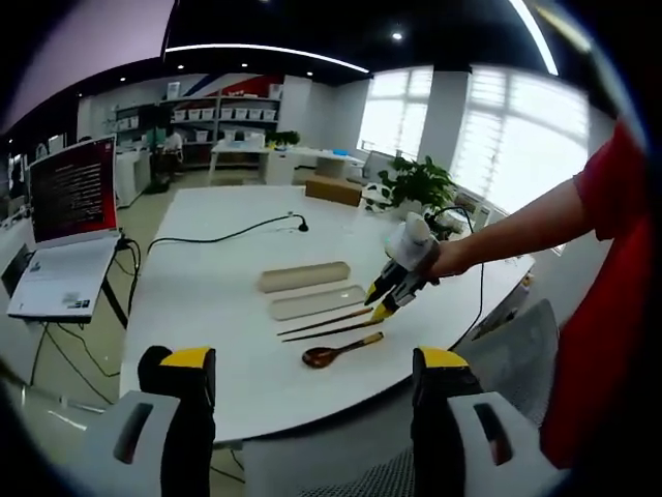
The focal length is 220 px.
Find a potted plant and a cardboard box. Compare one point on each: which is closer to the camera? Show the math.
Potted plant: at (421, 186), depth ≈ 103.3 cm
Cardboard box: at (321, 186), depth ≈ 114.7 cm
Compare the depths: 103.3 < 114.7
Answer: potted plant
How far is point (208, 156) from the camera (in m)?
4.846
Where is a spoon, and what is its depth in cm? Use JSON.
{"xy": [318, 357], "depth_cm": 35.2}
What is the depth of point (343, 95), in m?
4.870
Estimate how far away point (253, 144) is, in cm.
323.6
